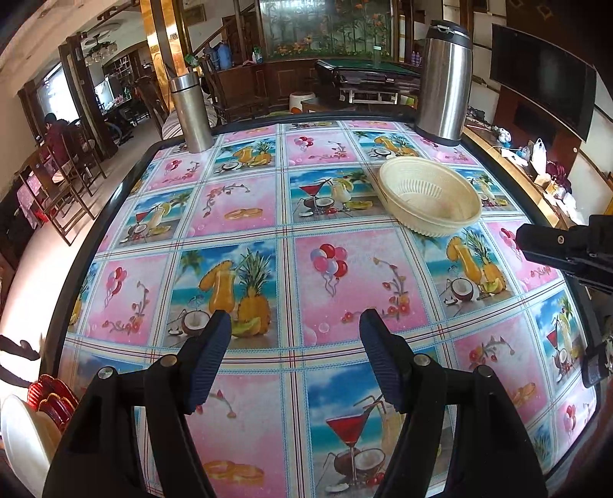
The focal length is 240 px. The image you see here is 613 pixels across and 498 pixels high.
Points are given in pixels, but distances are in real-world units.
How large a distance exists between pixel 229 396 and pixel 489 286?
0.990 ft

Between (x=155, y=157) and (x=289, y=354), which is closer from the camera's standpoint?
(x=289, y=354)

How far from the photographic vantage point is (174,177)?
1.341 ft

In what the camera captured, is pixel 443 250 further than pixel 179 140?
No

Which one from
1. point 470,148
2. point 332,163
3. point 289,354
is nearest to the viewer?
point 289,354

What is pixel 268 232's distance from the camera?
0.935ft

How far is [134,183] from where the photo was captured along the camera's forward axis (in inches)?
16.71

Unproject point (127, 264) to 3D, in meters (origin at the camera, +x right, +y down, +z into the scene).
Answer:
(-0.237, 0.020, 0.276)

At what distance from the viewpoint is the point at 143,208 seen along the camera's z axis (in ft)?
1.167

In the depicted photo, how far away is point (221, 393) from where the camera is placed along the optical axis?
0.173 metres

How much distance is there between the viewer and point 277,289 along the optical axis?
0.770ft

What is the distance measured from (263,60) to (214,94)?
1.167 metres

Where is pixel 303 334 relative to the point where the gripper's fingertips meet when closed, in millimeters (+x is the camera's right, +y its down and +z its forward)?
(9, 40, 73)

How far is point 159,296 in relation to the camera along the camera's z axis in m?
0.241

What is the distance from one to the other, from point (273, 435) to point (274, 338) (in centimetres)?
8.9

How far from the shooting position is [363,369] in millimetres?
178

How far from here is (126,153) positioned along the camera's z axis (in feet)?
8.900

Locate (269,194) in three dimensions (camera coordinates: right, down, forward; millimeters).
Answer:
(-37, -84, 338)

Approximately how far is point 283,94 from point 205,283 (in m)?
3.115

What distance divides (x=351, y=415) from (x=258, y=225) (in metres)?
0.235

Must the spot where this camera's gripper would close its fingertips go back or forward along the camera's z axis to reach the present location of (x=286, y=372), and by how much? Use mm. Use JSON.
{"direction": "forward", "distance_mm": 52}

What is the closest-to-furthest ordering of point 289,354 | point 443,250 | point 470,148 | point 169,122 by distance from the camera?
1. point 289,354
2. point 443,250
3. point 470,148
4. point 169,122

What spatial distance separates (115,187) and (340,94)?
99.91 inches

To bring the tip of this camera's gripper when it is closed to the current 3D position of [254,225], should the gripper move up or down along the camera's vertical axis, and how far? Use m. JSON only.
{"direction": "up", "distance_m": 0.067}

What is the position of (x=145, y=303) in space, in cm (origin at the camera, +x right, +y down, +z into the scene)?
(-17.6, 6.2, 23.5)

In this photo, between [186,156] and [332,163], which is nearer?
[332,163]

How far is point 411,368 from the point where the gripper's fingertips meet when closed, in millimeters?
75
